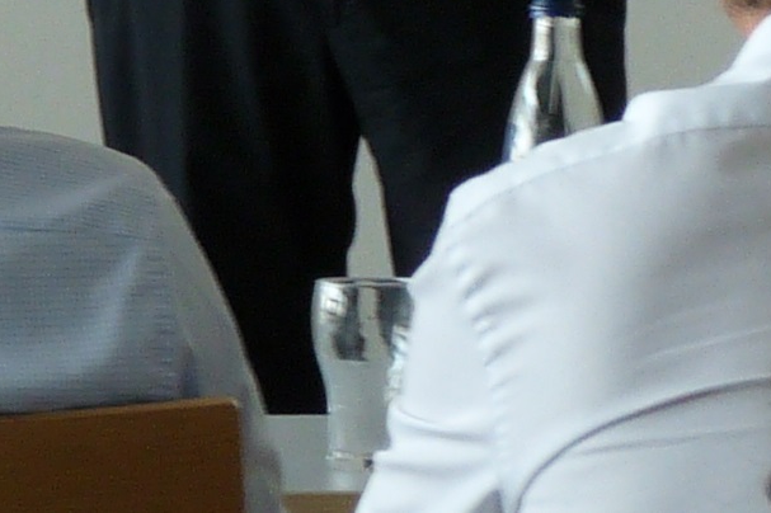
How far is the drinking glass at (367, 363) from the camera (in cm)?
521.8
